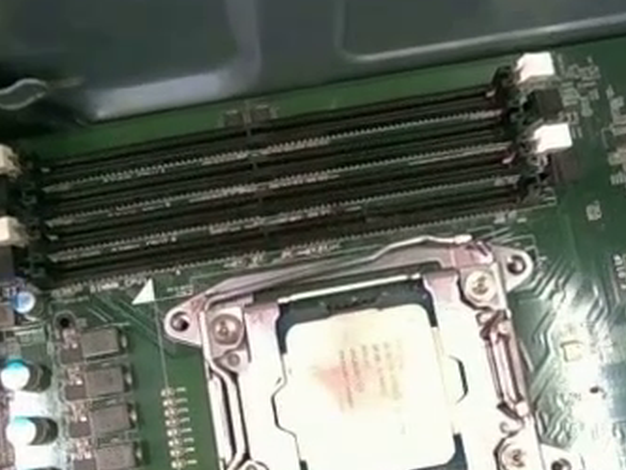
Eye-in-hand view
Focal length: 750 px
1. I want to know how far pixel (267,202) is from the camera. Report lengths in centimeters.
21.3
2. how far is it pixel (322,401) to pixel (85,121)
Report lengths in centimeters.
10.8
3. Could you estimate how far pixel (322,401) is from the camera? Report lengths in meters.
0.193
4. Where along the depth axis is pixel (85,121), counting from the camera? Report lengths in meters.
0.223
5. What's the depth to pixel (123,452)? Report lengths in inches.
7.5
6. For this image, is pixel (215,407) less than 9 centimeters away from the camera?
No.
